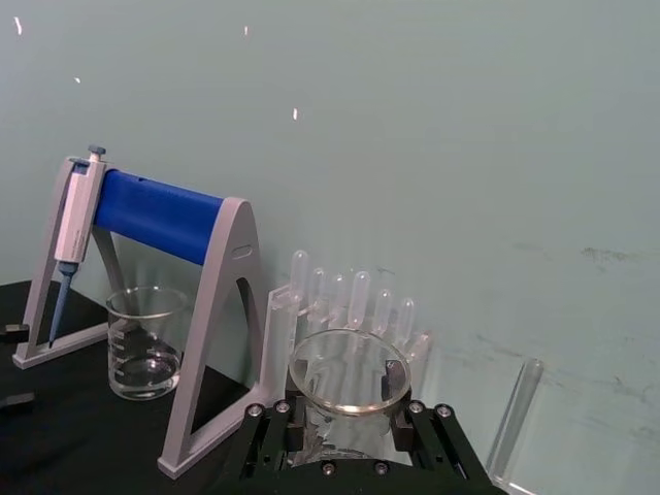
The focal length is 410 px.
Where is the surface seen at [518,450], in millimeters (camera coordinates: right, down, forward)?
(177, 189, 374)

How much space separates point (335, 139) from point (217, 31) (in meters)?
0.209

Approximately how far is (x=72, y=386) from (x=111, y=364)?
0.067m

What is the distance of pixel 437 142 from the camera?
1.196ft

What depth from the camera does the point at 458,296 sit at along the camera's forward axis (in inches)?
14.93

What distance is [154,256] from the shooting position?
0.620 m

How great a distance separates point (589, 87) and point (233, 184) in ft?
1.233

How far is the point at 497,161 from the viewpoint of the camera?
341mm

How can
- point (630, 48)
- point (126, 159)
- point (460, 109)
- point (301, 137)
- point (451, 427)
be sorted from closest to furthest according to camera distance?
point (451, 427)
point (630, 48)
point (460, 109)
point (301, 137)
point (126, 159)

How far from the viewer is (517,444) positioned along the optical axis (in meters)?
0.374

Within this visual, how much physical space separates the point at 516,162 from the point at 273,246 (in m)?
0.278

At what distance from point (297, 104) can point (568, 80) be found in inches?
9.97

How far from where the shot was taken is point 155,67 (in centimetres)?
54.4

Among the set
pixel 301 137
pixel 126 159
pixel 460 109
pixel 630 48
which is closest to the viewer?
pixel 630 48

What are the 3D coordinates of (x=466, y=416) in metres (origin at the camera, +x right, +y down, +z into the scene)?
(0.136, 0.165, 0.395)

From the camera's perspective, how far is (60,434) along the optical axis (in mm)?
431

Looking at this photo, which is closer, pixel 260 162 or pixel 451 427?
pixel 451 427

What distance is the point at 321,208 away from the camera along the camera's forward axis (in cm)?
44.4

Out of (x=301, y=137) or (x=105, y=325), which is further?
(x=105, y=325)

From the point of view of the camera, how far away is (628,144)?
29.3 centimetres

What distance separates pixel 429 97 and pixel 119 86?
46.9 cm

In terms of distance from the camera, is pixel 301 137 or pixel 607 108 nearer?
pixel 607 108

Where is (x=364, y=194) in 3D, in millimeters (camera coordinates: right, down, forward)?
(38, -54, 413)
